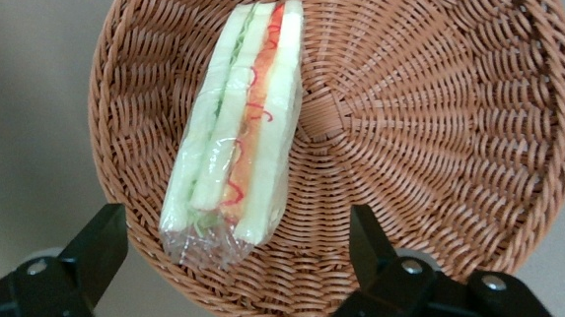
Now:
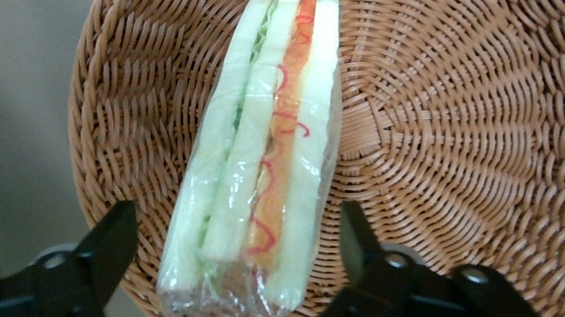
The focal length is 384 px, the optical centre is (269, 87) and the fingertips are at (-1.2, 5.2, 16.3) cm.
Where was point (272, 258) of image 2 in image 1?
[240, 207]
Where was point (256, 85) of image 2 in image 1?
[233, 83]
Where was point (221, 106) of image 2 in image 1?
[206, 99]
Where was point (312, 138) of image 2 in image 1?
[274, 122]
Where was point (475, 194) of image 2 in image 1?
[423, 168]
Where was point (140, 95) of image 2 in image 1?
[145, 93]
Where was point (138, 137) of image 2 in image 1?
[144, 126]
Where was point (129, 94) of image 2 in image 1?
[136, 91]
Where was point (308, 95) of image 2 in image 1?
[272, 89]
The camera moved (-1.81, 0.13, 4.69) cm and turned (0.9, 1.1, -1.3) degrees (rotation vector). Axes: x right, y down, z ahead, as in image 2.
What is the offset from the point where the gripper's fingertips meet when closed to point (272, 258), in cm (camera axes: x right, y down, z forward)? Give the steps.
In image 1: (240, 207)
Lens distortion: small
With the camera's turn undone = (240, 207) rotated by (-0.9, -1.1, 1.3) degrees = (230, 213)
Shift in y = 213 - 258 = -45 px
Pixels from centre = 213 - 87 = 126 px
Depth = (focal length · move down - pixels from centre · move ahead) / shift = (384 · 0.13 - 126 · 4.69) / (-45) = (49.92 - 590.94) / (-45) = -541.02 / (-45) = 12.0 cm
Right of the camera = (x - centre x) · depth / focal length = (272 - 269) · 12.0 / 384 = 0.1 cm
Down from the camera = (y - centre y) · depth / focal length = (258 - 87) · 12.0 / 384 = 5.3 cm
From the fingertips = (right, down, depth) - fingertips = (0.1, 5.3, 12.0) - (-1.2, 5.2, 16.3) = (1.3, 0.1, -4.3) cm
Between the fingers? maybe
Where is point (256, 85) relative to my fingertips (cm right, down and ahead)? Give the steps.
In image 1: (233, 83)
Lens distortion: small
With the camera's turn undone = (233, 83) rotated by (-0.9, -1.1, 1.3) degrees = (226, 88)
Shift in x = 226 - 256 = -30 px
Pixels from centre = 226 - 269 = -43 px
Depth = (focal length · move right - pixels from centre · move ahead) / shift = (384 · (-1.81) - (-43) · 4.69) / (-30) = (-695.04 - (-201.67)) / (-30) = -493.37 / (-30) = 16.4 cm
Right of the camera = (x - centre x) · depth / focal length = (256 - 269) · 16.4 / 384 = -0.6 cm
Down from the camera = (y - centre y) · depth / focal length = (85 - 87) · 16.4 / 384 = -0.1 cm
From the fingertips = (right, down, depth) - fingertips = (-0.6, -0.1, 16.4) - (-1.2, 5.2, 16.3) = (0.6, -5.3, 0.1) cm
Between the fingers? no
